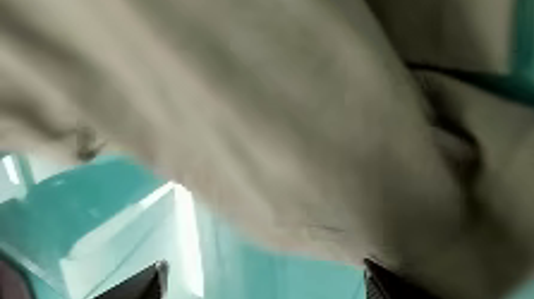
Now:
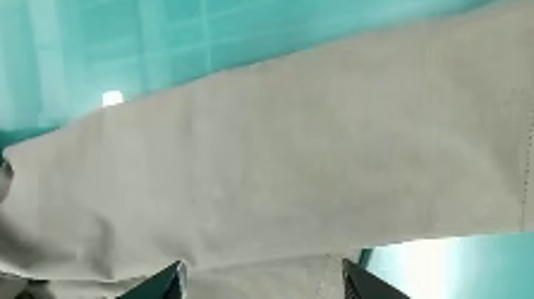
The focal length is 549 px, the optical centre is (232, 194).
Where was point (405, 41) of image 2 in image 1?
out of view
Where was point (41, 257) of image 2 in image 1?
out of view
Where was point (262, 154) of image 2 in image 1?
out of view
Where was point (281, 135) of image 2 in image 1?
out of view
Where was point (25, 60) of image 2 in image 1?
out of view
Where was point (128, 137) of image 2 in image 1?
out of view
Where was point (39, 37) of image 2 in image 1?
out of view
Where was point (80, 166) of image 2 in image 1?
out of view
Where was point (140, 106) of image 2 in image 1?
out of view
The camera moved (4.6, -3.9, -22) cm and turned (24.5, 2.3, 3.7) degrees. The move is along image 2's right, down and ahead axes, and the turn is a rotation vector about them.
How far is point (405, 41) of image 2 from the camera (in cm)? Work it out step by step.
In image 1: out of view, so can't triangulate
Depth by eye ≈ 29.1 cm
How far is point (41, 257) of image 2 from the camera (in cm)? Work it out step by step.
In image 1: out of view, so can't triangulate
Depth by eye ≈ 43.3 cm
